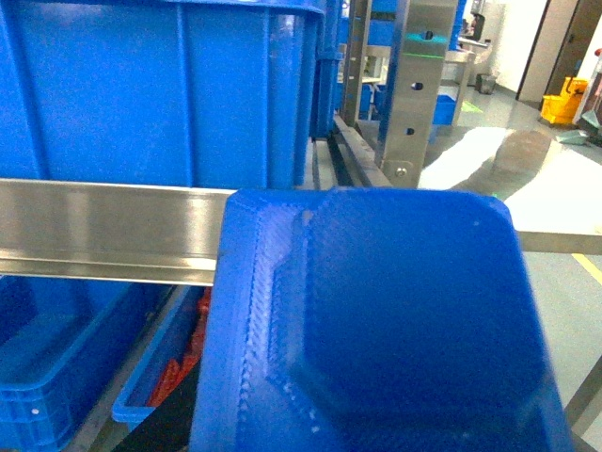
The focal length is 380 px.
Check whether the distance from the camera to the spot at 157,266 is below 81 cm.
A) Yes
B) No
A
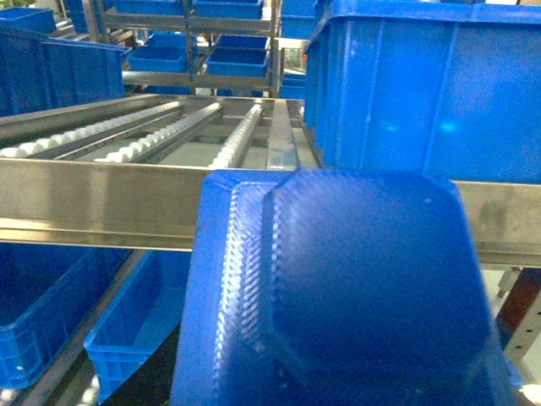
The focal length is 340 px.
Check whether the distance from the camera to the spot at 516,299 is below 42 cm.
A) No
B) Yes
A
